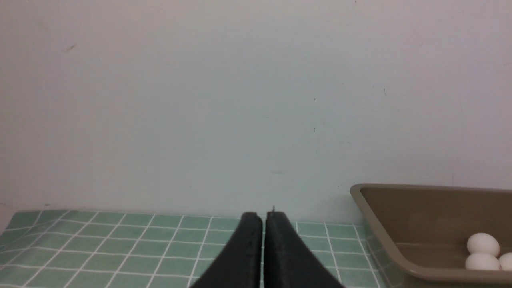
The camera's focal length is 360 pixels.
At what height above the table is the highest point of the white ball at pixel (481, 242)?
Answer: ~4.1 centimeters
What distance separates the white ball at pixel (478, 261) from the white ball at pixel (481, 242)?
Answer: ~4.1 centimeters
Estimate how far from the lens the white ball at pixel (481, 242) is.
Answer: ~49.3 centimeters
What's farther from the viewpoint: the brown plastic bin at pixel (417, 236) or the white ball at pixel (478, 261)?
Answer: the brown plastic bin
